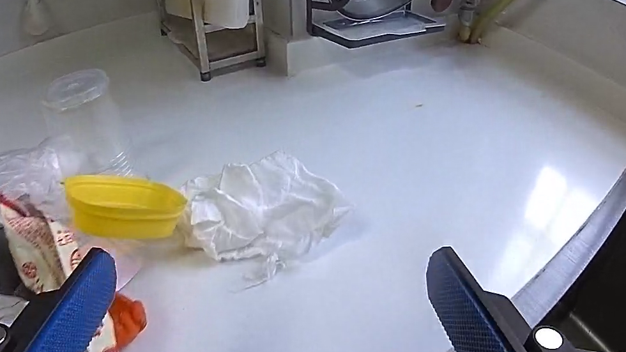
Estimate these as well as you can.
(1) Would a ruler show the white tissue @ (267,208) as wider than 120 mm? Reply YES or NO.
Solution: NO
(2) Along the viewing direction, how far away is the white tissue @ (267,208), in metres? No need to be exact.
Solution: 0.23
